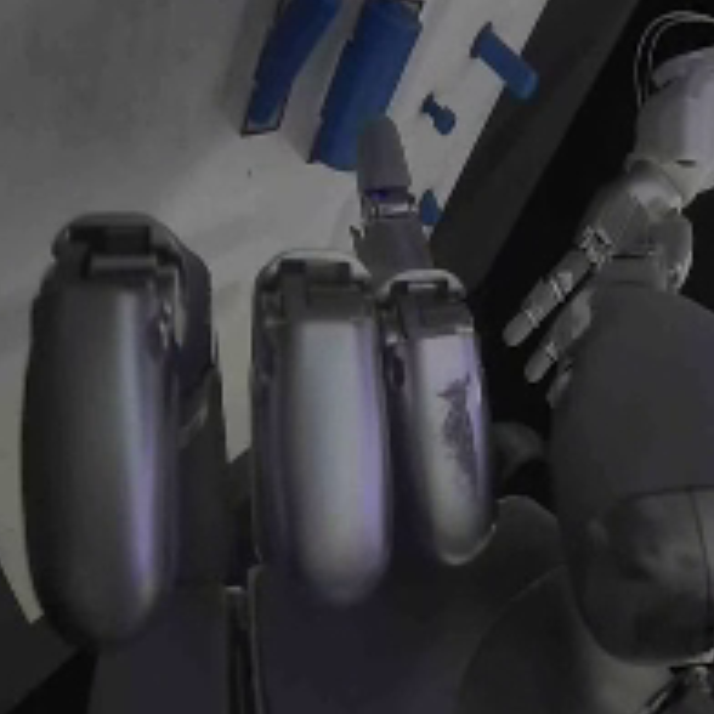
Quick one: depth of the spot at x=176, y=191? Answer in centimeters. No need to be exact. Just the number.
18
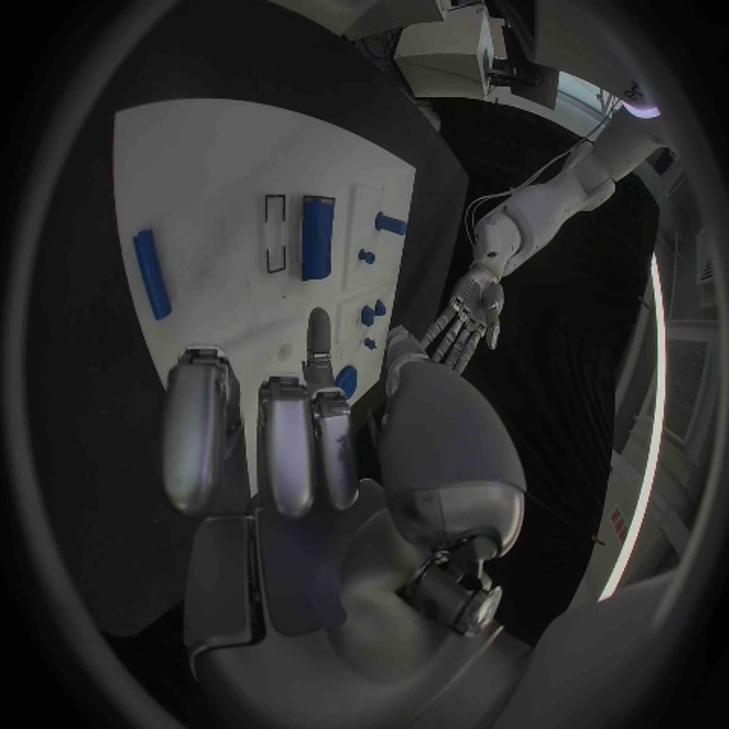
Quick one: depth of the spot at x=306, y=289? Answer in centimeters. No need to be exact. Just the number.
22
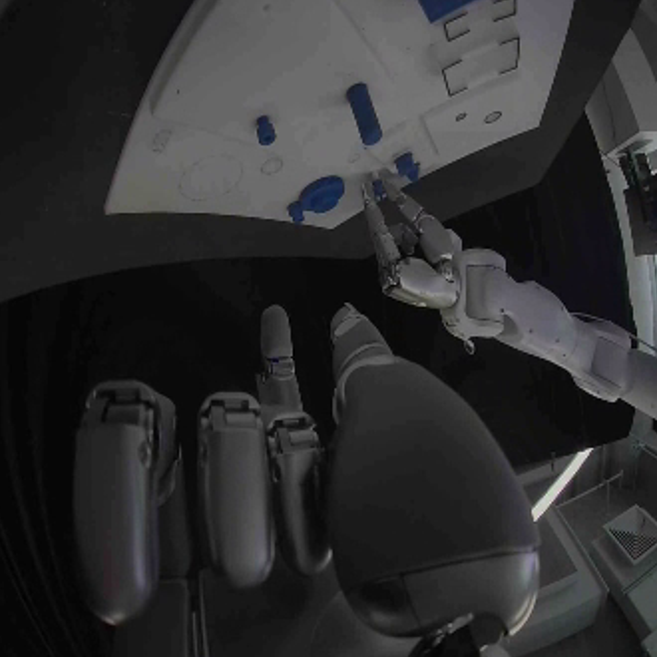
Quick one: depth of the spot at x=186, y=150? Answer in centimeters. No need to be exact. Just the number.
19
